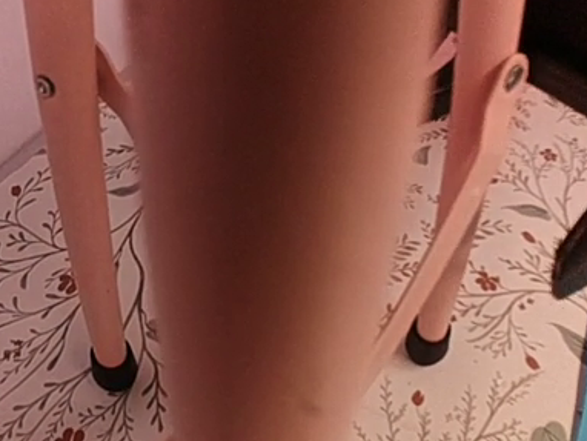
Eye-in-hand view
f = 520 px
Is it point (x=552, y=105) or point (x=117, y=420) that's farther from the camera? Point (x=552, y=105)
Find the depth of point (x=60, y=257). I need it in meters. 0.263m
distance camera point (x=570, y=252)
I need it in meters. 0.112m
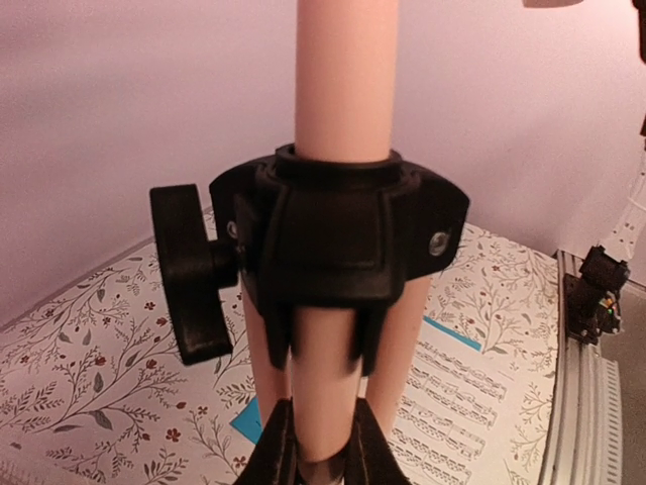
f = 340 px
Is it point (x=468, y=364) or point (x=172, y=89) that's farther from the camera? Point (x=172, y=89)
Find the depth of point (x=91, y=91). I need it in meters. 0.419m
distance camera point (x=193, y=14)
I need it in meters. 0.509m
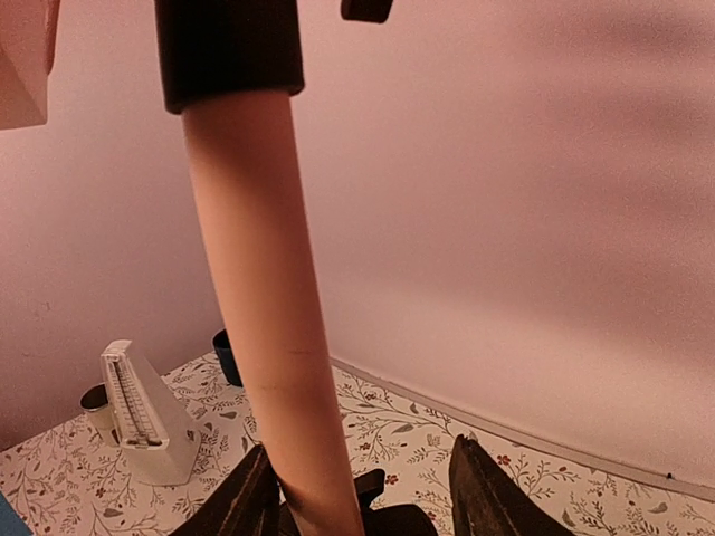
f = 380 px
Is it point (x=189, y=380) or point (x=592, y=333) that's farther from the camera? Point (x=189, y=380)
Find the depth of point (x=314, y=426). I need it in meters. 0.070m
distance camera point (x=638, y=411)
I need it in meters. 0.349m
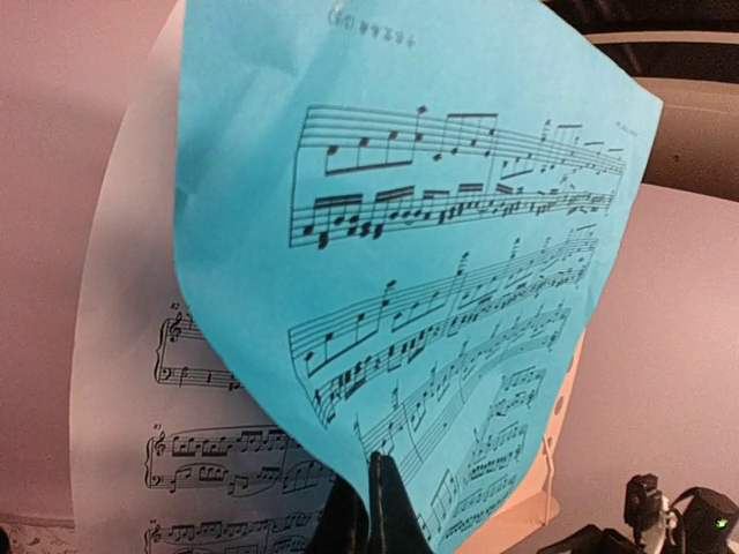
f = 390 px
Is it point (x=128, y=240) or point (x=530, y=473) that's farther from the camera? Point (x=530, y=473)
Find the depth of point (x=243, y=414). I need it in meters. 0.142m
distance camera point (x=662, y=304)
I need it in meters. 0.613m
